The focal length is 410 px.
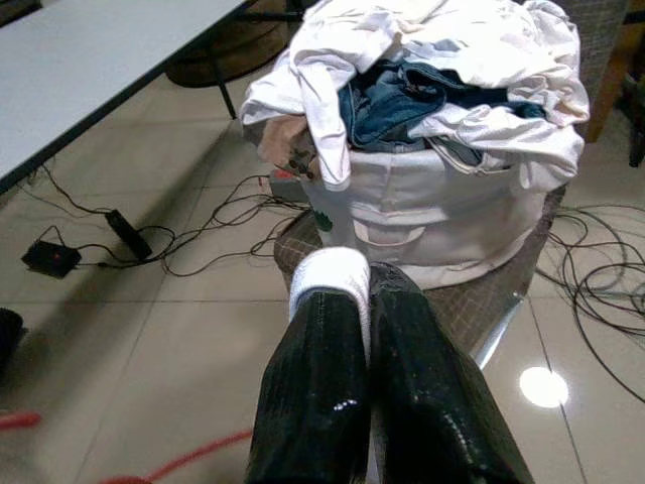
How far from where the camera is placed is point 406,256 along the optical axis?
61.0cm

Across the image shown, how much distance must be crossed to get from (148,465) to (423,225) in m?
0.84

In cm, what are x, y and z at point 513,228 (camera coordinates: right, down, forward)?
(28.9, -1.3, 60.8)

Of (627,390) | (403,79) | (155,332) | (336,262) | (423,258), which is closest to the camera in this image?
(336,262)

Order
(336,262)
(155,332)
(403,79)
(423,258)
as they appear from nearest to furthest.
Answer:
(336,262) → (403,79) → (423,258) → (155,332)

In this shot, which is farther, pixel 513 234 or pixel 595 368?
pixel 595 368

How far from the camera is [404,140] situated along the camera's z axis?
478mm

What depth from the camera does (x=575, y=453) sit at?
0.79 metres

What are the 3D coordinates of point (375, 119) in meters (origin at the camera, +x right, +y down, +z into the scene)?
(0.060, -0.133, 0.455)

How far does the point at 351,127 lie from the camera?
470 millimetres

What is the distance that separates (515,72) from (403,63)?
13.0cm

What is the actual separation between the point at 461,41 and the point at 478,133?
4.87 inches

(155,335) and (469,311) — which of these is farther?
(155,335)

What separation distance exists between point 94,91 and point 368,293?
0.78m

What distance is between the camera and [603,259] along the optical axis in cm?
104.6

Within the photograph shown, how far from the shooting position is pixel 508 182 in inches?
18.22

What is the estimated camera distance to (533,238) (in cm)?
68.9

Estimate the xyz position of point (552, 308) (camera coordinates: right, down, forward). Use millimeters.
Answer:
(569, 175, 992)

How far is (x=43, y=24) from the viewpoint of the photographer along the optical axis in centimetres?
102.1

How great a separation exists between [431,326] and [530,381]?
98.8cm

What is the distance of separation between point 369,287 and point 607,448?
38.59 inches

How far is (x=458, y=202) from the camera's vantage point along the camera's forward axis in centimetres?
51.8

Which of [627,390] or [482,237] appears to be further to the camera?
[627,390]
